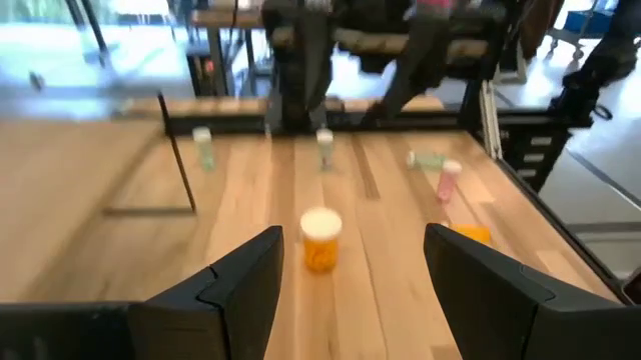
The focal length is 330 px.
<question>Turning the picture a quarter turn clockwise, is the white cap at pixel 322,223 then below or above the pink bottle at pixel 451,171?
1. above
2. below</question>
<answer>1. above</answer>
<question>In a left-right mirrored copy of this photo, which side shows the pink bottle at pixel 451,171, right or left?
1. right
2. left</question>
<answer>2. left</answer>
